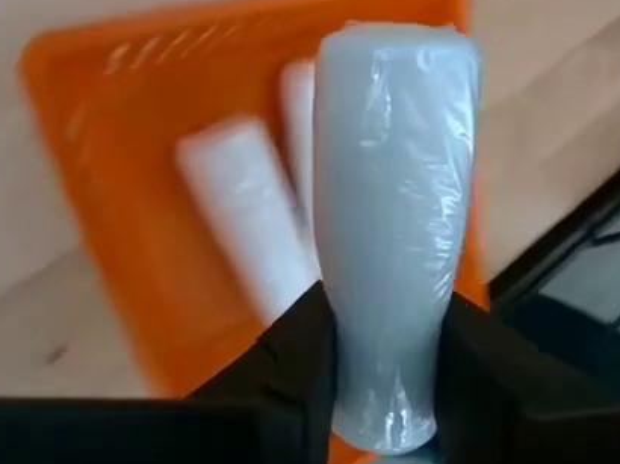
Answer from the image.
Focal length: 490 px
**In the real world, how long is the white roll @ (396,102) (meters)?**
0.07 meters

